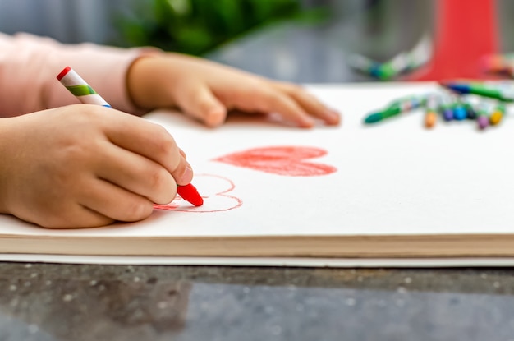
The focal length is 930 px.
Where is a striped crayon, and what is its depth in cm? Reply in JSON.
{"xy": [98, 99], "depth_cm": 41.7}
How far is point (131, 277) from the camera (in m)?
0.38
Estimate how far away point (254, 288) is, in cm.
37.6
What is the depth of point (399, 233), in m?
0.39
